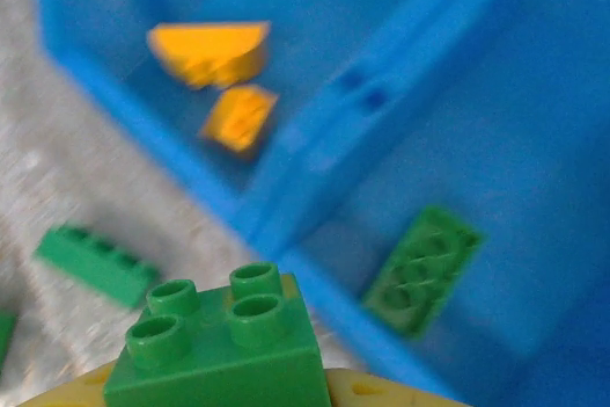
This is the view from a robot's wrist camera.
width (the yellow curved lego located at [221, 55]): 3 cm.
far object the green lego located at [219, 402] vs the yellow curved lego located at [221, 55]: The yellow curved lego.
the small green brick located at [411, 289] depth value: 22 cm.
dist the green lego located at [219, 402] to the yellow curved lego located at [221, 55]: 22 cm.
